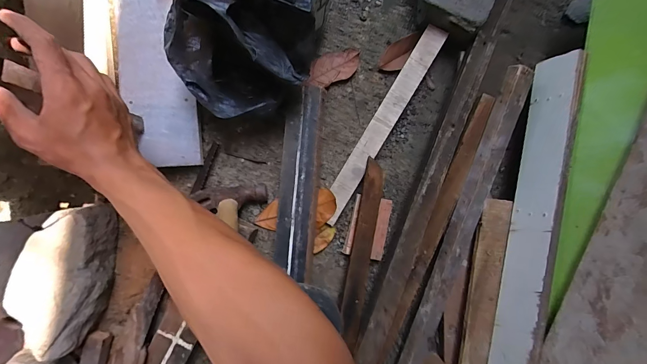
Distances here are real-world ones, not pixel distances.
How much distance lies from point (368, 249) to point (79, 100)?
39.5cm

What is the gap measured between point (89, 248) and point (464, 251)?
21.50 inches

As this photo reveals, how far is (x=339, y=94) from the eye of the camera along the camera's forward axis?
52.8 cm

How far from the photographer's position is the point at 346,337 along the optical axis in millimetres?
490

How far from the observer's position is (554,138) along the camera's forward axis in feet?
1.49

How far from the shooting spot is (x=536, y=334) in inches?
17.37

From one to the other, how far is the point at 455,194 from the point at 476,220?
0.05m

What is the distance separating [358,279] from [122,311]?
38.0 cm

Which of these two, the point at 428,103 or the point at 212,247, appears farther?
the point at 428,103

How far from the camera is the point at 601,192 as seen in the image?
0.42 meters

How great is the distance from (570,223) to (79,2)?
77.9 centimetres

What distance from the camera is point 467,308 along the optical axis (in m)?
0.50

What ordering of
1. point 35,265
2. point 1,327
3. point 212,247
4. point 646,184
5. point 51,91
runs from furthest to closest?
point 1,327 > point 35,265 > point 646,184 > point 51,91 > point 212,247

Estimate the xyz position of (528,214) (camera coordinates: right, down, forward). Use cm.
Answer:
(30.4, 4.8, 47.3)

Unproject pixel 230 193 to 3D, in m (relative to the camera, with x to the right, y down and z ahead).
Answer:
(-0.142, 0.017, 0.485)

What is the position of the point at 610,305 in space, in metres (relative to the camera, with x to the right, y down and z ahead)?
(0.362, 0.156, 0.403)

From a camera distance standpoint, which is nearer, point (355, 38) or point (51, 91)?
point (51, 91)

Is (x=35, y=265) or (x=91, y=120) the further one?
(x=35, y=265)

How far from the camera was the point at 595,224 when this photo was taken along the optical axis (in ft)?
1.37

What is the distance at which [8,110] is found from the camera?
0.880ft

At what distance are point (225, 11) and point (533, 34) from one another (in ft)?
1.63

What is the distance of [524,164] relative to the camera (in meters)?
0.49

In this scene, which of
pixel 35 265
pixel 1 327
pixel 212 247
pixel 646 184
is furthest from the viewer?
pixel 1 327
